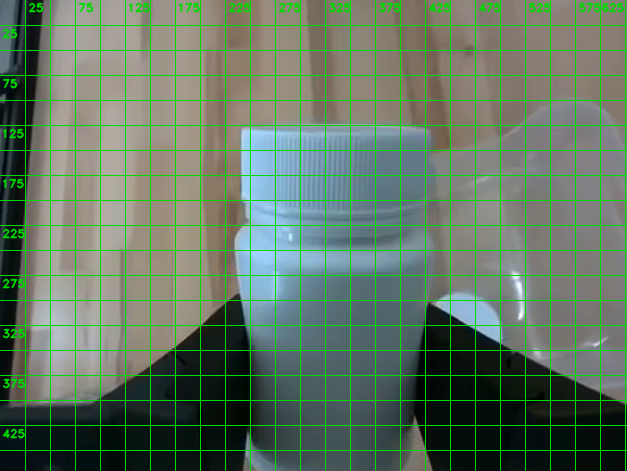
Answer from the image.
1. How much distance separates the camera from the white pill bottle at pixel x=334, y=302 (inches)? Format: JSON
{"answer_in": 3}
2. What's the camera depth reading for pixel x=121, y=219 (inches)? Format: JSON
{"answer_in": 16}
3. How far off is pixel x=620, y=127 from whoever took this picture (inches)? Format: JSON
{"answer_in": 12}
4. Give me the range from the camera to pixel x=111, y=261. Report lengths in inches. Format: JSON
{"answer_in": 16}
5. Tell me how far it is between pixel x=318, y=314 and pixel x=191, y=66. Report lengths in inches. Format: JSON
{"answer_in": 16}
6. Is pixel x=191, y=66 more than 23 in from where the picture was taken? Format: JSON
{"answer": false}
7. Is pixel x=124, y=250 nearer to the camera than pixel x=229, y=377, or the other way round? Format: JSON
{"answer": "pixel x=229, y=377"}
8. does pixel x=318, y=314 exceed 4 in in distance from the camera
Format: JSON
{"answer": false}
